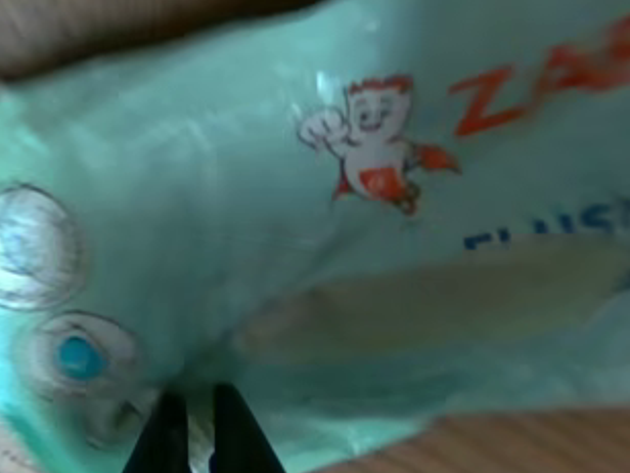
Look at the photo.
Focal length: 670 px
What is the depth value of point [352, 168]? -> 9.9 cm
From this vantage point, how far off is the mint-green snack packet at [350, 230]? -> 10.2 cm
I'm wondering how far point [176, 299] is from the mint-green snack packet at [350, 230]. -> 2.8 cm
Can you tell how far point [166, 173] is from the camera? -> 9.4 cm
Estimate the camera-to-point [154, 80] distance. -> 8.9 cm
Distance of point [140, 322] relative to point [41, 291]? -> 1.6 cm
